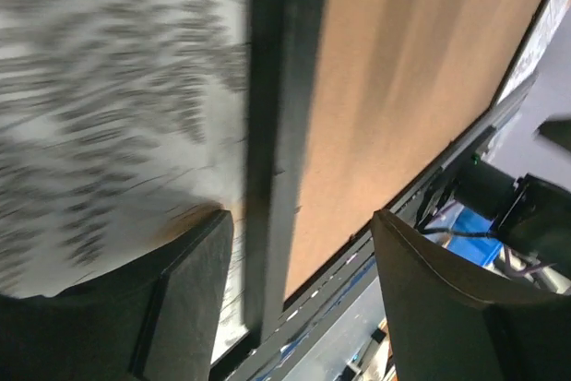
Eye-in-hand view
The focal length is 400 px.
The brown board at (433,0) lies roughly 12.1cm from the fingertips.
